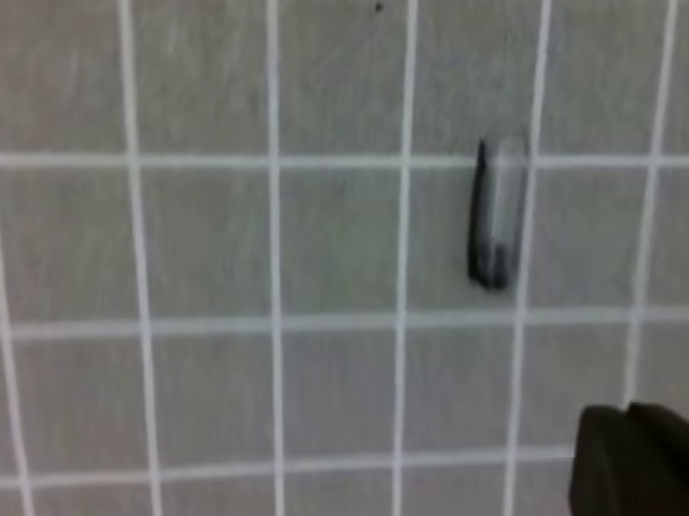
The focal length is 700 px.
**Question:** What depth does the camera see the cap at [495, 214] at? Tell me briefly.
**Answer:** 8.4 inches or so.

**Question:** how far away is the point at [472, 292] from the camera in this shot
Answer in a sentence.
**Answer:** I'd estimate 8.6 inches.

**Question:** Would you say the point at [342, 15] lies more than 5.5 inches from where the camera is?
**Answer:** Yes.

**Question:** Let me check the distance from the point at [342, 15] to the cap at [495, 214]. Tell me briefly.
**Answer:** About 2.9 inches apart.

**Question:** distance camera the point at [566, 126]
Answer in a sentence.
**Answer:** The camera is 8.2 inches from the point at [566, 126].

